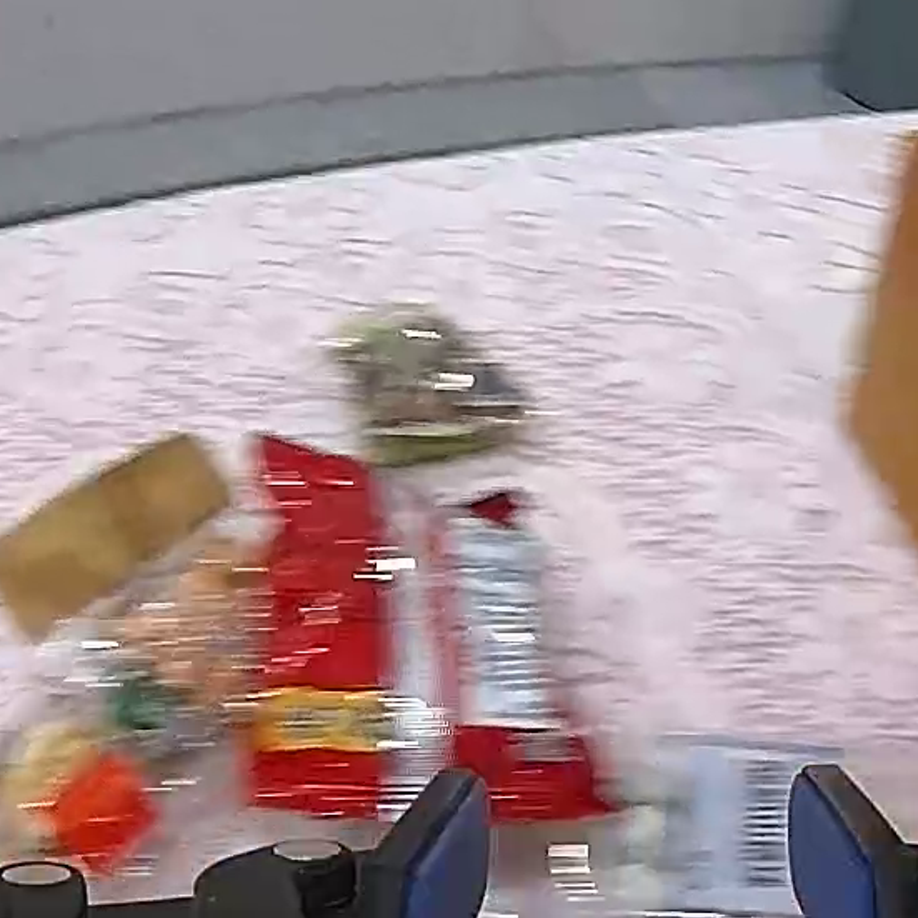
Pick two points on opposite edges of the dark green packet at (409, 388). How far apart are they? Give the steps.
True size: about 5.1 cm
Endpoints: (351, 407), (498, 361)
Size in pixels = sqrt((498 - 351)^2 + (407 - 361)^2) = 154 px
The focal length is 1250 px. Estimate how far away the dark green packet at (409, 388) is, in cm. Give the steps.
Depth = focal length * true size / size in pixels = 1250 * 5.1 / 154 = 41.4 cm
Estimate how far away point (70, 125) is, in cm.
138.5
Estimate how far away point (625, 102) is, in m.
1.542
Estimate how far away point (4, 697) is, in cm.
31.8
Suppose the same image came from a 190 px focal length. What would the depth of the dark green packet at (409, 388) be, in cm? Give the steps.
Depth = focal length * true size / size in pixels = 190 * 5.1 / 154 = 6.3 cm
